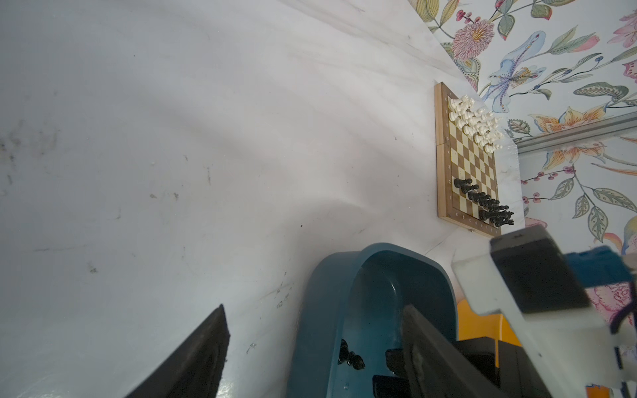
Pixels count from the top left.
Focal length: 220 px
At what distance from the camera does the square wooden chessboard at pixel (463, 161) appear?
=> 42 centimetres
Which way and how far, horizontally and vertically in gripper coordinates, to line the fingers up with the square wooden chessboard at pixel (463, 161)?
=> right 28 centimetres, down 5 centimetres
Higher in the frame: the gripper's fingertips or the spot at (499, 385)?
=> the gripper's fingertips
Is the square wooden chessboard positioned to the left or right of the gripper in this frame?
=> right
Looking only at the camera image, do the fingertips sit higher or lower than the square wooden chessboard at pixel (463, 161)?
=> lower
